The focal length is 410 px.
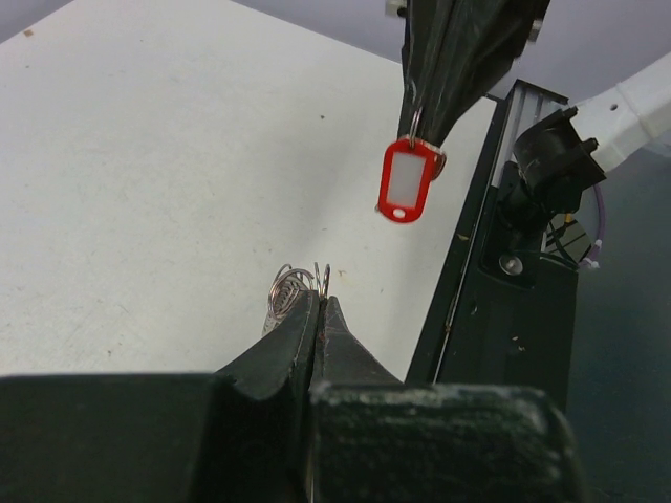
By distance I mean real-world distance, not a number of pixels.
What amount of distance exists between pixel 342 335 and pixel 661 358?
0.538 m

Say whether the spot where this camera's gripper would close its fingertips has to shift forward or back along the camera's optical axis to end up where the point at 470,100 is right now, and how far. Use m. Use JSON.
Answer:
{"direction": "forward", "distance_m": 0.031}

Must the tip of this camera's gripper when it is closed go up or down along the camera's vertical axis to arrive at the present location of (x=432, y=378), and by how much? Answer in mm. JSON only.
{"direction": "down", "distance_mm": 110}

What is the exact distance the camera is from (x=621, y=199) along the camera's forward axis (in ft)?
1.965

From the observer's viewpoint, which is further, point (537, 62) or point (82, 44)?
point (537, 62)

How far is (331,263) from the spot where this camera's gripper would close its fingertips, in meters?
0.327

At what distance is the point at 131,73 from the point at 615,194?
73.5cm

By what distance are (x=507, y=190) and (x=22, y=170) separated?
2.020ft

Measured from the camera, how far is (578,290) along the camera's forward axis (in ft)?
1.661

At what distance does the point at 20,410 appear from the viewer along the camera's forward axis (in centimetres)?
3.2

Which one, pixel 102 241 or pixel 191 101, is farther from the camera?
pixel 191 101

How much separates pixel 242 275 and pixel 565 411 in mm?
370

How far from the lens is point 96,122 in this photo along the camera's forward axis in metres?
0.540

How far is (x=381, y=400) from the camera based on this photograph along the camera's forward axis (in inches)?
1.27

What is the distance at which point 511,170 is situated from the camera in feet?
1.928

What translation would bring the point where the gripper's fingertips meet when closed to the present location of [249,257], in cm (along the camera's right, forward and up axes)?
(-9.0, 31.7, 1.6)

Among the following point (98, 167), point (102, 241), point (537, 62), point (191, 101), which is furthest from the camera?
point (537, 62)

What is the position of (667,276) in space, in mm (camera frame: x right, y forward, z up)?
(440, 536, -26)

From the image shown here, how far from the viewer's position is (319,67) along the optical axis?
0.662 meters

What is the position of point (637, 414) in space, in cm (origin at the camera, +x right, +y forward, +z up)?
(32.4, 43.3, -16.8)

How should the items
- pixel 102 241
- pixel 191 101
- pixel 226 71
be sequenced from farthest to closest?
pixel 226 71
pixel 191 101
pixel 102 241

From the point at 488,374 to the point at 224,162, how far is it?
403 mm

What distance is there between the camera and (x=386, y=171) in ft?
0.602

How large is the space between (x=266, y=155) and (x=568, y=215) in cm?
40.3

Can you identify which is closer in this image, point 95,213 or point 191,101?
point 95,213

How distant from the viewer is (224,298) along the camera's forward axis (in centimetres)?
43.6

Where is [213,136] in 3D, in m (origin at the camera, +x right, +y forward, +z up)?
(-0.162, 0.554, 0.161)
